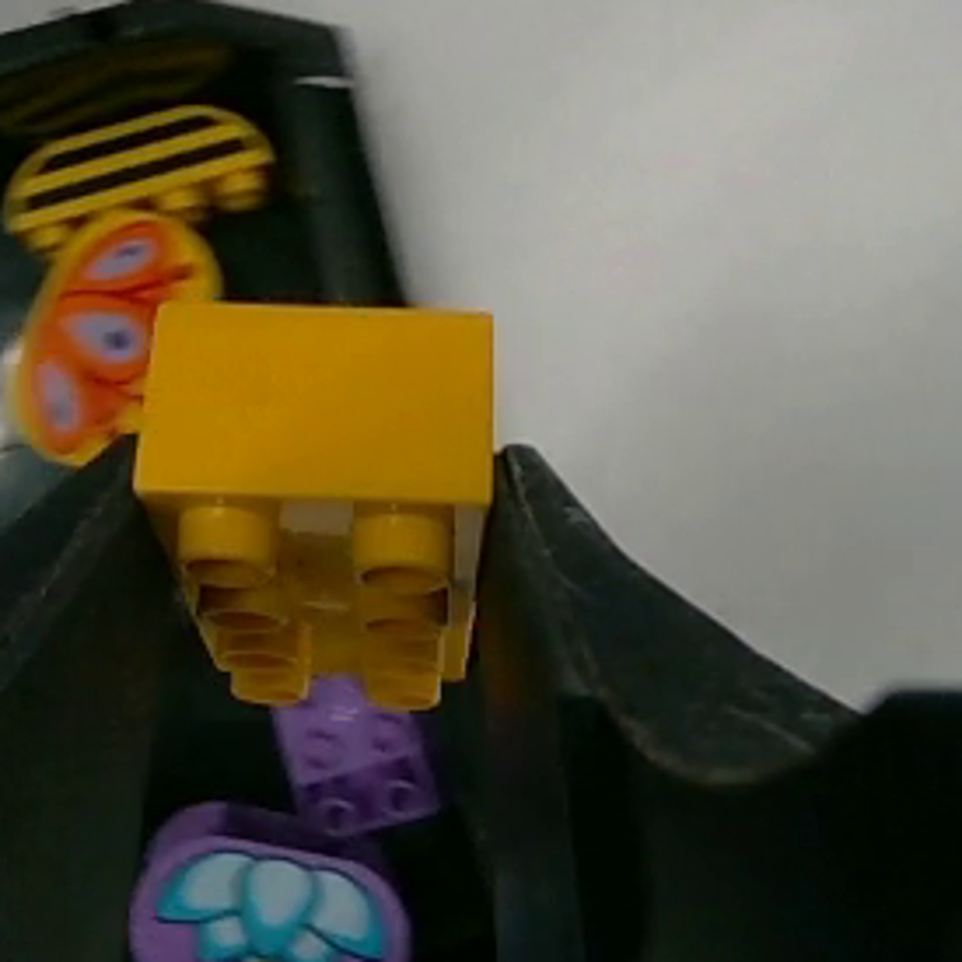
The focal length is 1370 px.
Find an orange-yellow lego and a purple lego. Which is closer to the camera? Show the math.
Orange-yellow lego: at (316, 435), depth: about 11.8 cm
Purple lego: at (355, 757), depth: about 32.7 cm
Compare the depths: 11.8 < 32.7
Closer: orange-yellow lego
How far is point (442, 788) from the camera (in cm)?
32.0
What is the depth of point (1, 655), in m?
0.087
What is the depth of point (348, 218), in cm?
33.0
